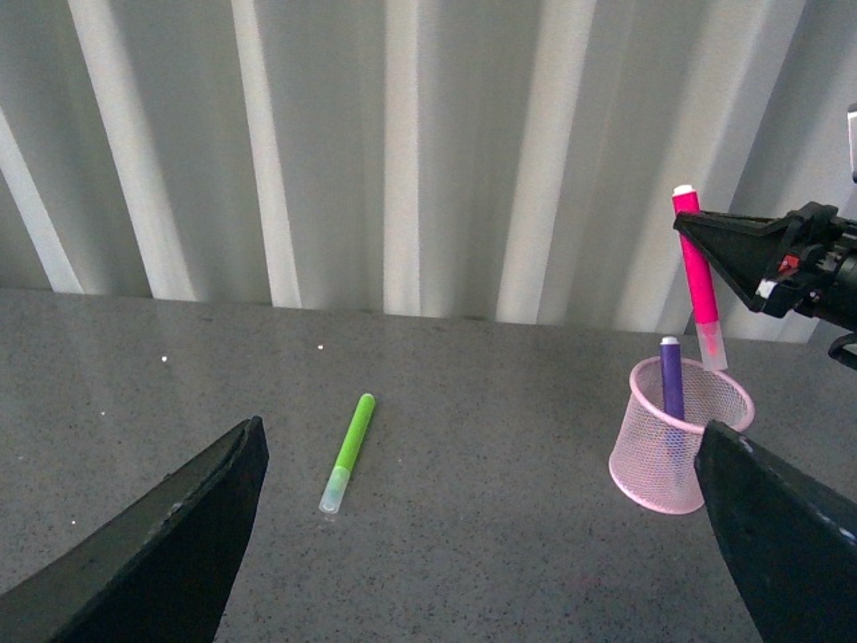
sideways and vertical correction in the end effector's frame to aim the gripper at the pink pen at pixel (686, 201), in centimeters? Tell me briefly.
It's 15.6 cm right and 3.0 cm down.
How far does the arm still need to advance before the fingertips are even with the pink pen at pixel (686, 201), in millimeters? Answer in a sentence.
The pink pen at pixel (686, 201) lies ahead of the gripper tips, along the gripper axis, by 257 mm.
